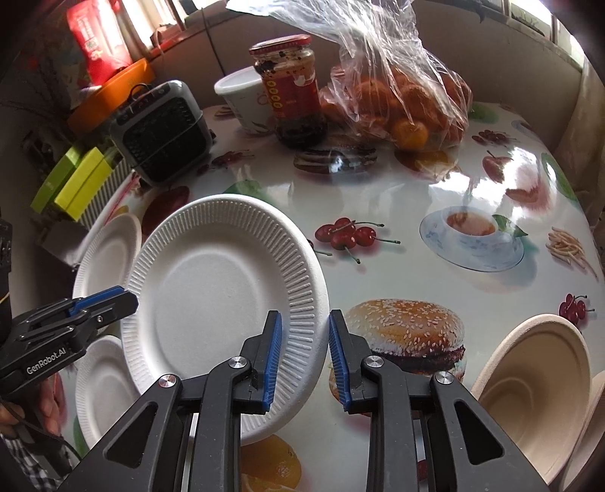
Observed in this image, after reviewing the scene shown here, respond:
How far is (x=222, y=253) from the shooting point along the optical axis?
15.9 centimetres

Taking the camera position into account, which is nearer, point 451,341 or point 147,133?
point 451,341

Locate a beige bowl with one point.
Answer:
(536,382)

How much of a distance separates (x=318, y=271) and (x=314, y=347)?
0.041 metres

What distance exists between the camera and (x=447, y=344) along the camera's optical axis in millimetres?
129

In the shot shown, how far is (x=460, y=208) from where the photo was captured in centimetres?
17.6

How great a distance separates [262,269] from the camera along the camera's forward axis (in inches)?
5.69

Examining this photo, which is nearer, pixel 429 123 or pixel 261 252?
pixel 261 252

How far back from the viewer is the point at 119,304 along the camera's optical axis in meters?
0.135

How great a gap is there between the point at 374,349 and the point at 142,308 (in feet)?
0.600

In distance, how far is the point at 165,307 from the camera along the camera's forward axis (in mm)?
160

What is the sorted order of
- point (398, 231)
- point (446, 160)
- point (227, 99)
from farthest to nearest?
point (227, 99), point (446, 160), point (398, 231)

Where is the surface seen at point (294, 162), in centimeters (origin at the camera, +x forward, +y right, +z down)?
(24.7, -0.8, -10.7)

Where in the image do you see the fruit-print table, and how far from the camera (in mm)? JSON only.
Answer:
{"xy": [397, 197], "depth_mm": 196}

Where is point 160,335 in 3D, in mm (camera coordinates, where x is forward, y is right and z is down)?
(151, -110, 61)

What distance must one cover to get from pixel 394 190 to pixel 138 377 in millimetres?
274

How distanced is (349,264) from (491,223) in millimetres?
145

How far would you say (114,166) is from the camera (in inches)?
14.62

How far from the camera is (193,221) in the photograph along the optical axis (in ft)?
0.548
